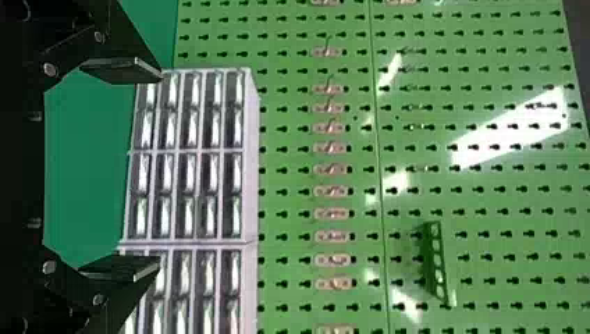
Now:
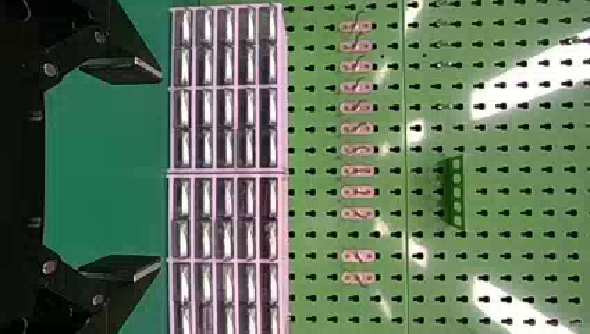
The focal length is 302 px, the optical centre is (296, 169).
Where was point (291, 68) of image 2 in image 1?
[263, 129]
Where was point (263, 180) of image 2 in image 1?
[225, 252]
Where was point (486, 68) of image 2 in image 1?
[458, 131]
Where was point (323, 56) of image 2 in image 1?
[296, 117]
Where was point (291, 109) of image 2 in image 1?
[262, 170]
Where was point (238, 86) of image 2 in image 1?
[202, 150]
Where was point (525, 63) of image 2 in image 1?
[495, 126]
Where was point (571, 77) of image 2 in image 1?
[540, 140]
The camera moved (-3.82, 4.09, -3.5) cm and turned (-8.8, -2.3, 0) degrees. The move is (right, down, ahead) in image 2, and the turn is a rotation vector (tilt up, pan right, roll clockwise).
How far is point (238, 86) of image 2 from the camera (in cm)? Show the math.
In image 1: (202, 150)
Lens distortion: small
Without the rotation = (202, 150) rotated by (8.8, 2.3, 0) degrees = (213, 103)
Parallax in x = 213 - 238 = -25 px
Pixels from centre = 213 - 296 = -83 px
Depth = (focal length · move right - pixels from centre · move ahead) / parallax = (302 · (-3.82) - (-83) · (-3.5)) / (-25) = (-1153.64 - 290.5) / (-25) = -1444.14 / (-25) = 57.8 cm
